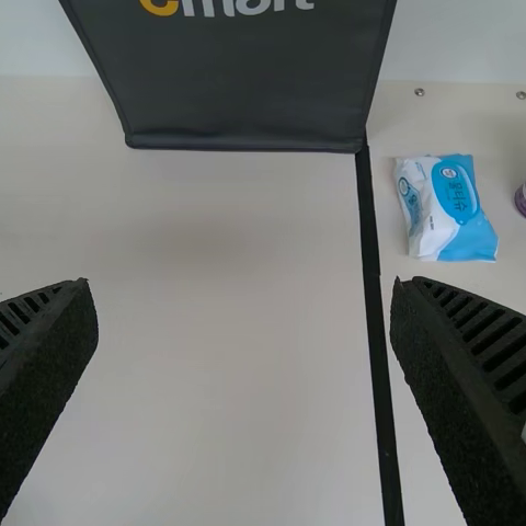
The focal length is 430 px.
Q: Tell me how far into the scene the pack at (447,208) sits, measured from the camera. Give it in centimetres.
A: I'd say 44.1 centimetres.
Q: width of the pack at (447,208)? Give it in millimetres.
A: Something like 81 millimetres.
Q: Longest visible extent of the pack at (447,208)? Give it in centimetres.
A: It measures roughly 12.1 centimetres.
